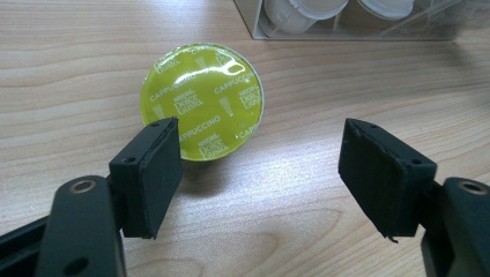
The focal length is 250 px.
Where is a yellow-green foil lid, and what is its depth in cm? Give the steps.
Location: (201, 89)
Endpoints: (160, 60), (247, 139)
Size in pixels = √((247 - 160)² + (139 - 60)²) = 118 px
Actual size ≈ 4.8 cm
Depth = focal length · actual size / size in pixels = 250 · 4.8 / 118 = 10.2 cm
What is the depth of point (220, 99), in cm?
10.0
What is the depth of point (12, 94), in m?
0.125
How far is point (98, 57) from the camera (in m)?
0.150
